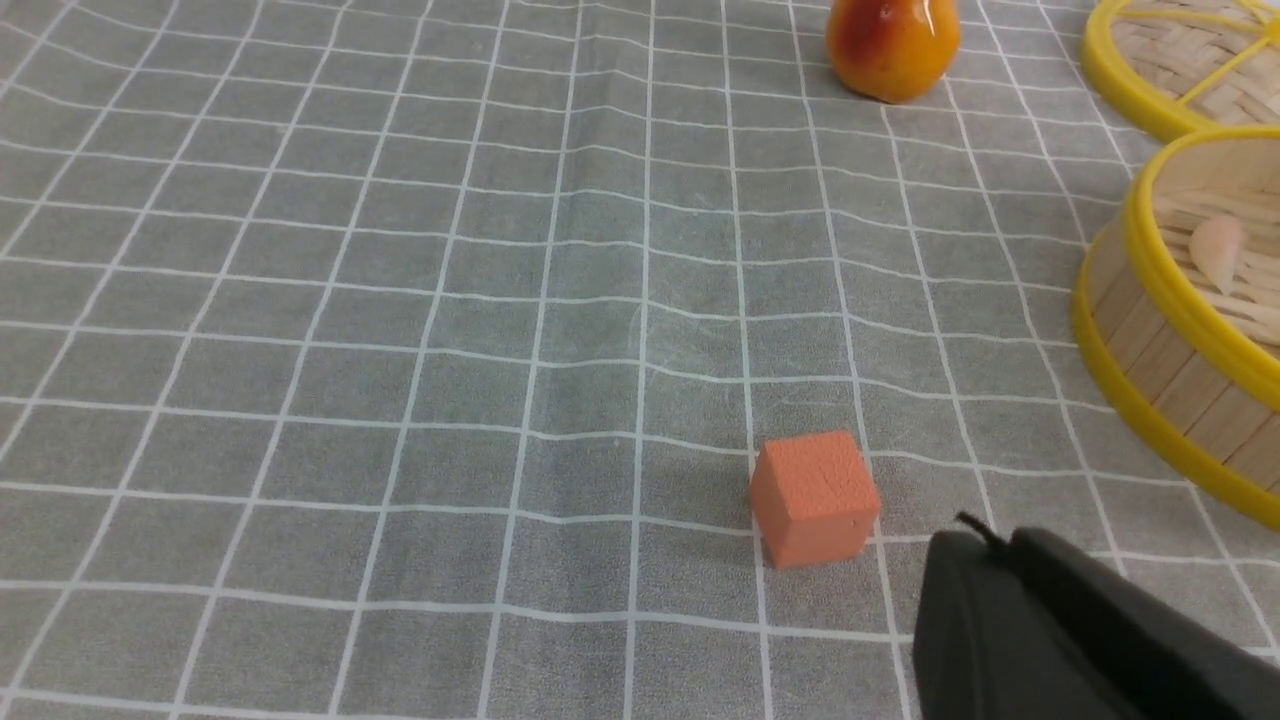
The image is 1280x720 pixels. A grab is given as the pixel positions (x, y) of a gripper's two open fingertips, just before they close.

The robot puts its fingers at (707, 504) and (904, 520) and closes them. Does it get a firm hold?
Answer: Yes

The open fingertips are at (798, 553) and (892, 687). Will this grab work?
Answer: No

